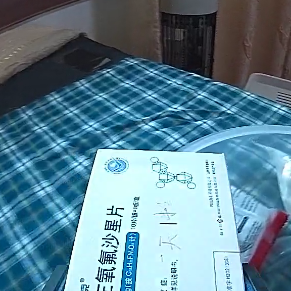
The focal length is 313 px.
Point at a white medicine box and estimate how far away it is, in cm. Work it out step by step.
Location: (155, 257)
Edge pixels: (68, 262), (243, 269)
Size in the image = sqrt((243 - 68)^2 + (269 - 262)^2) = 175 px
Actual size: about 6.3 cm
Depth = focal length * actual size / size in the image = 313 * 6.3 / 175 = 11.3 cm
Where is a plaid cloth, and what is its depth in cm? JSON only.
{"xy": [14, 156], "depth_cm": 27.3}
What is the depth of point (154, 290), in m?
0.10
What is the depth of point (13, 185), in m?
0.25
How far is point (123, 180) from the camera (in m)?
0.14
